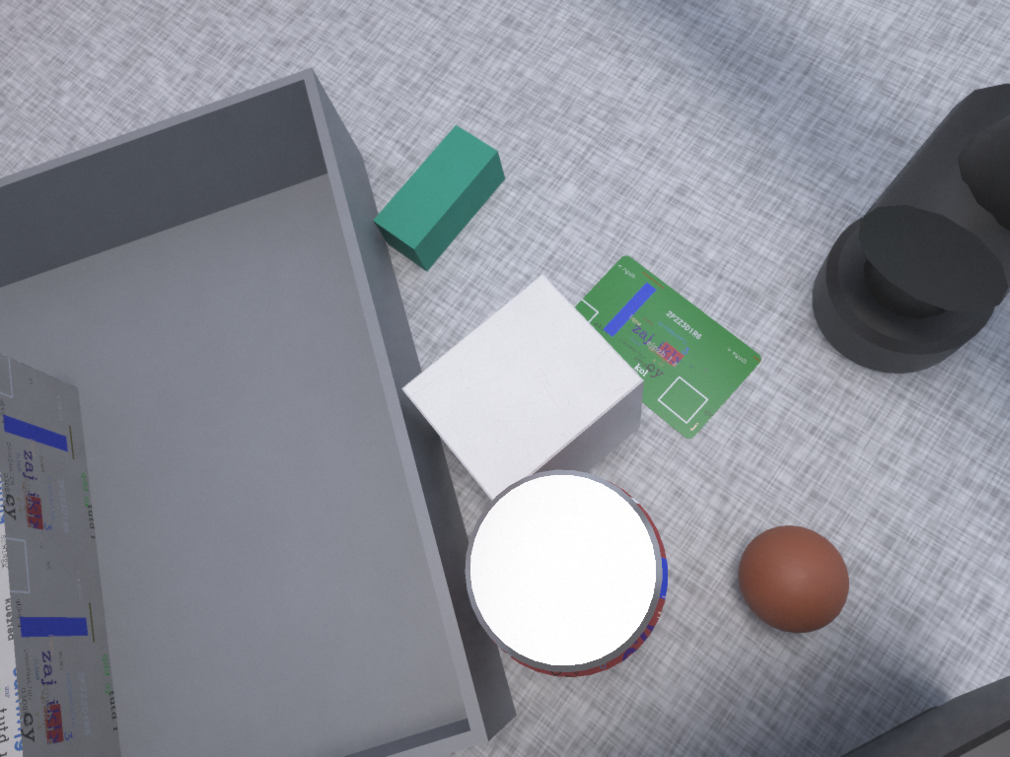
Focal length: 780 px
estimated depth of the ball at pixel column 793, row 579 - 30 cm
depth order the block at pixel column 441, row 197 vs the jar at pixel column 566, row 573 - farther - the block
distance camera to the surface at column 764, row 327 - 37 cm
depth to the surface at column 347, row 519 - 37 cm
